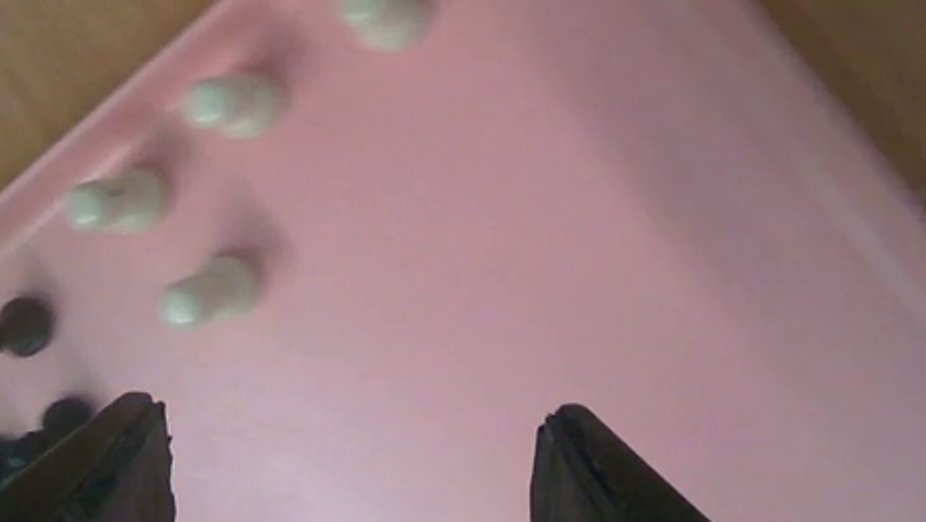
Tell me the sideways distance I'd have to cover to line up with the pink tray at (598,196). Tell me briefly.
Roughly 5.2 centimetres to the right.
Is the small cream pawn at (222,288) sitting left or right of the fingertips? Tell me briefly.
From what I can see, left.
Along the approach vector, what's the offset from the TCP to the pink tray at (598,196)? Tell me briefly.
About 8.5 centimetres.
